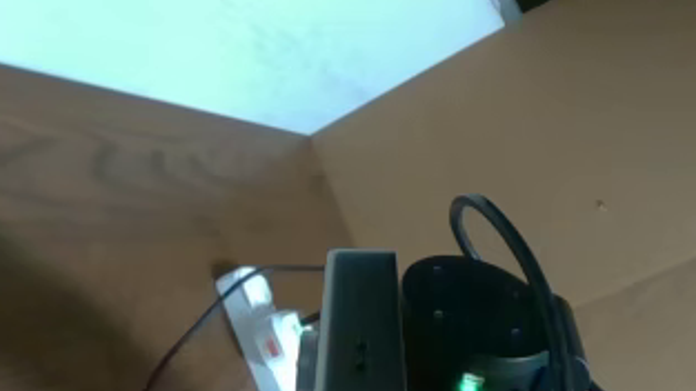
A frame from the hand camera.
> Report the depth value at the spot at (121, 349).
Close to 22.5 inches.
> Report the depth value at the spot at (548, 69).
Close to 39.9 inches.
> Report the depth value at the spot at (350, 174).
Close to 45.0 inches.
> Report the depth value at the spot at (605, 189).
Close to 38.8 inches.
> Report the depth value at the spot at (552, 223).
Close to 39.9 inches.
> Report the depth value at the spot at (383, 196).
Close to 44.1 inches.
